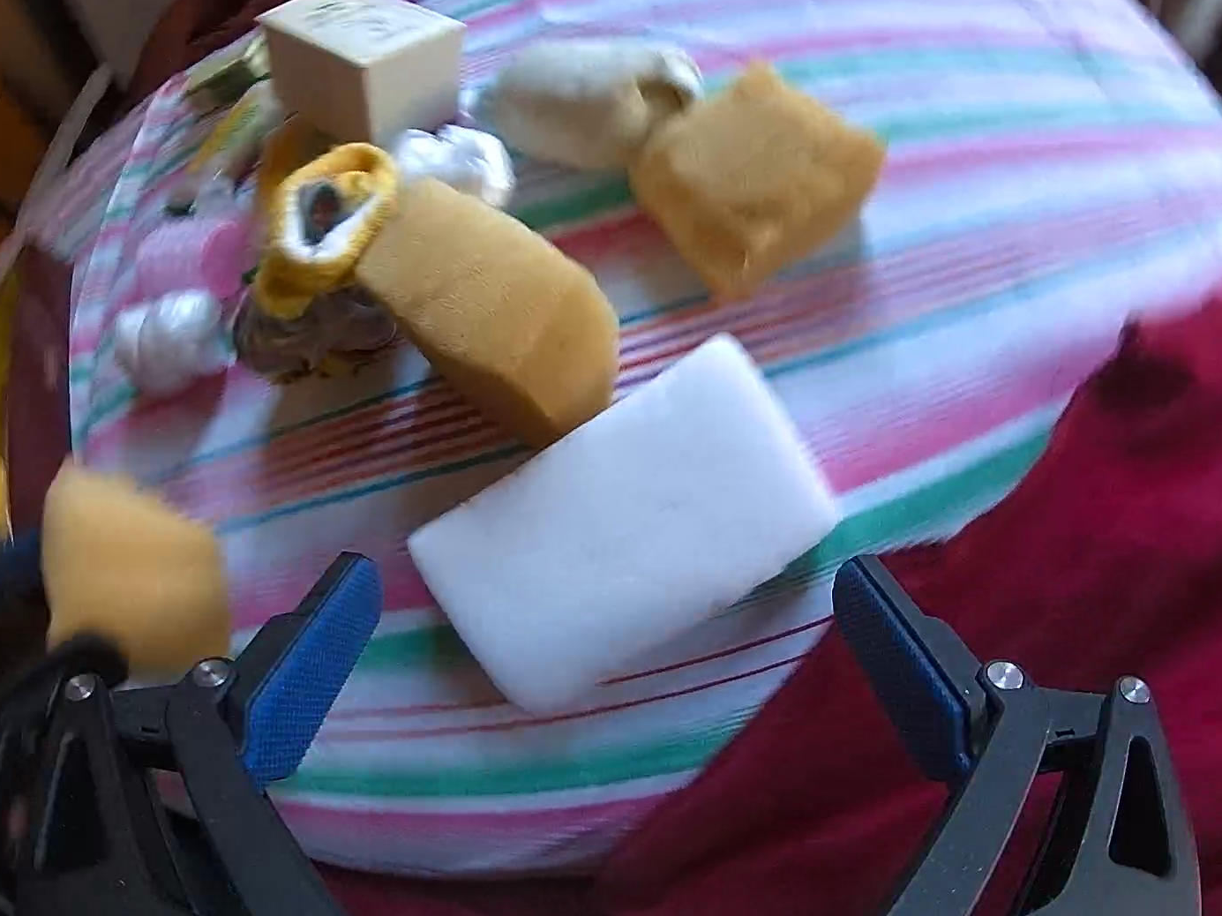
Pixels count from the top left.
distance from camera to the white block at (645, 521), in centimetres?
12.9 centimeters.
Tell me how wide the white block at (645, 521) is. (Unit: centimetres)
5.7 centimeters.
